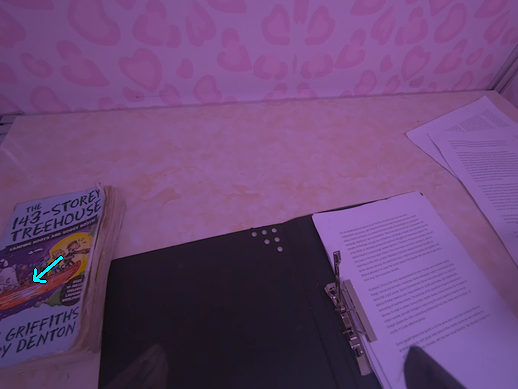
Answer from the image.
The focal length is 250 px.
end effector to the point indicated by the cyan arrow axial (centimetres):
16
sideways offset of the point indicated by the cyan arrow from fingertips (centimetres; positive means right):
-27
